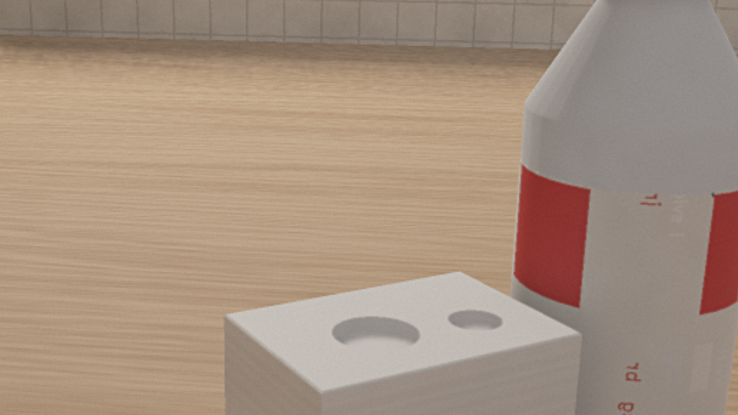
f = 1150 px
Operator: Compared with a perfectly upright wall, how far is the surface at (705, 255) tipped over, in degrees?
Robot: about 0°
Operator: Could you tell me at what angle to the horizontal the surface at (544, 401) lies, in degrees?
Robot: about 90°
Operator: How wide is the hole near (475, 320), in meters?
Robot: about 0.014 m
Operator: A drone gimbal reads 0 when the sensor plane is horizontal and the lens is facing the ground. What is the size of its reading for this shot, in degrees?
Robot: about 74°
